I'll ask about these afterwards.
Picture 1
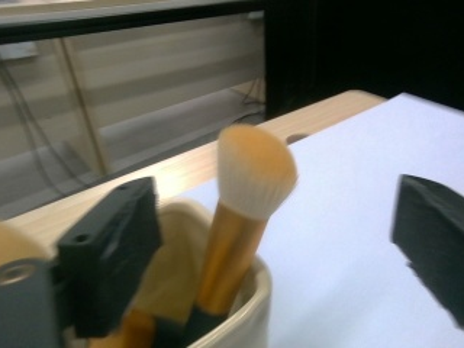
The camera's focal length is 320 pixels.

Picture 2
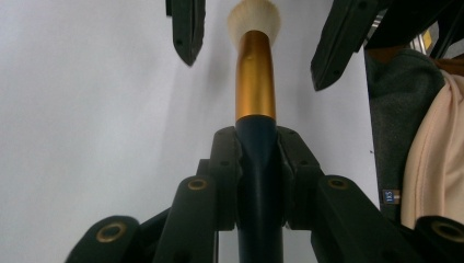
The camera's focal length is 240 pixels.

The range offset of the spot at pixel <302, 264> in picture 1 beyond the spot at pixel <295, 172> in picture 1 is 5.7 inches.
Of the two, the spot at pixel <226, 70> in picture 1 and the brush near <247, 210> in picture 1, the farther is the spot at pixel <226, 70> in picture 1.
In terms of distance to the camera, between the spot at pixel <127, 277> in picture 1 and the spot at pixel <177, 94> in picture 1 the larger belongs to the spot at pixel <177, 94> in picture 1.
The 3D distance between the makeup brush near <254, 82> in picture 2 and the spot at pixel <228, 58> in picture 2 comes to 3.7 inches.
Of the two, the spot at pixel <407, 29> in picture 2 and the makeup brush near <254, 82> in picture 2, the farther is the spot at pixel <407, 29> in picture 2.
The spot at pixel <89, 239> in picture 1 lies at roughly 2.5 inches from the camera.
